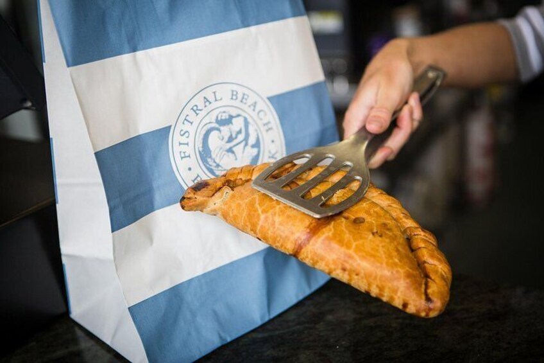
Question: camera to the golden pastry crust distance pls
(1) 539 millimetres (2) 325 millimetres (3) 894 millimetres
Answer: (1)

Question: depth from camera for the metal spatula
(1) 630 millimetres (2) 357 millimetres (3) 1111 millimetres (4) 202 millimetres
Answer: (1)

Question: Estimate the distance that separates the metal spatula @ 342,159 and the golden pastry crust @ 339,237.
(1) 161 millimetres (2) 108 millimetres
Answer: (2)

